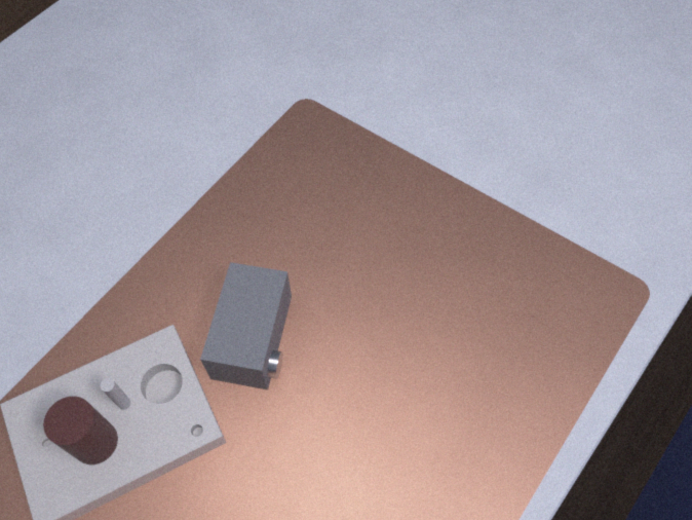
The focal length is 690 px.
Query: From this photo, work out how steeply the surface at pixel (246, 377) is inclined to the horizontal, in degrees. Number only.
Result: 90
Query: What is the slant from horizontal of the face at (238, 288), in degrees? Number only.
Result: 0
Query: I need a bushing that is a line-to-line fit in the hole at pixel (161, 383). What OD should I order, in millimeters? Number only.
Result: 36
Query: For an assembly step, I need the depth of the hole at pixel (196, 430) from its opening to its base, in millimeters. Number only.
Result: 8
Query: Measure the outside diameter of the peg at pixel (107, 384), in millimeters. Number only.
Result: 11
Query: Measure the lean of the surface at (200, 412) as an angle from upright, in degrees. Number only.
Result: 90
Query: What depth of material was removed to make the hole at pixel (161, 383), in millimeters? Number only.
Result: 17
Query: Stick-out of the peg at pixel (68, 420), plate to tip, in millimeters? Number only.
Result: 62
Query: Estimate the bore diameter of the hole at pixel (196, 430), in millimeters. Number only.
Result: 10
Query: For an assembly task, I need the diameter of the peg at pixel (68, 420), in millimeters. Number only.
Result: 38
